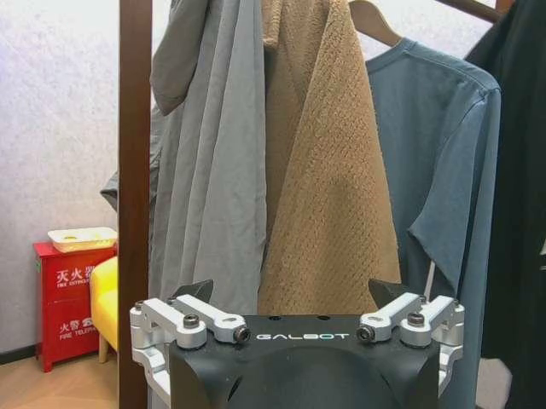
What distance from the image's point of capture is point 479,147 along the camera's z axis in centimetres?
35.8

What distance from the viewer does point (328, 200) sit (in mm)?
298

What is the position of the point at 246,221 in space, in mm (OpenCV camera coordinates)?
(-26, 12, 318)

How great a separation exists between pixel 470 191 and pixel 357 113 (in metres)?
0.16

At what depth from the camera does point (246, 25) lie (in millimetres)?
324

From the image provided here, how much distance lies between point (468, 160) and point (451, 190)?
0.04m

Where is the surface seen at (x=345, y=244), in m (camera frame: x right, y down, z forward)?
(0.063, 0.032, 0.298)

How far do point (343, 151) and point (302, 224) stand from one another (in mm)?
74

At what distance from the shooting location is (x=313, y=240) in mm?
301

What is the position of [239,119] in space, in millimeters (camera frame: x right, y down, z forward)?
(-33, -86, 322)

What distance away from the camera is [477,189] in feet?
1.18

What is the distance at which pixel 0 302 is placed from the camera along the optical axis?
138.5 cm

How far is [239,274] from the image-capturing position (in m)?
0.32

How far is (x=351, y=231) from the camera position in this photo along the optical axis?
296 millimetres

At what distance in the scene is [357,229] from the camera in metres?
0.29
